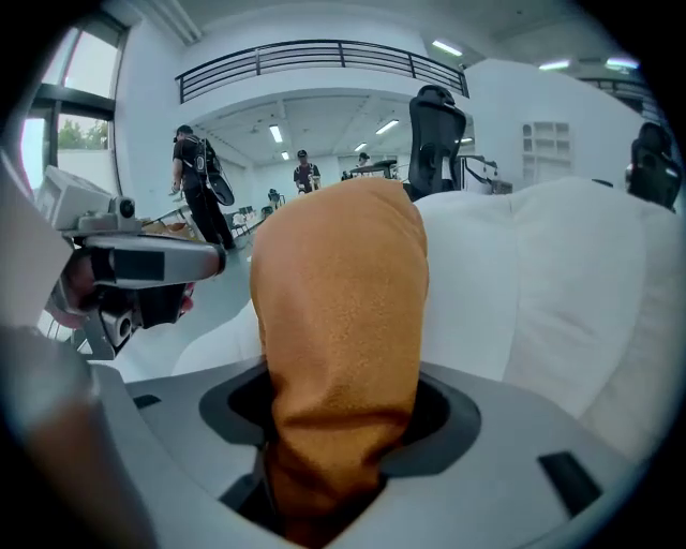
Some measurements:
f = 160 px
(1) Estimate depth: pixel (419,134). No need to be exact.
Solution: approx. 729 mm
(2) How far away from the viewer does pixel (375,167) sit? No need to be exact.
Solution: approx. 1175 mm
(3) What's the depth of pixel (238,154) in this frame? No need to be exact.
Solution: approx. 4307 mm
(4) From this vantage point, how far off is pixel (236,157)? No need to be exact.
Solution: approx. 4252 mm
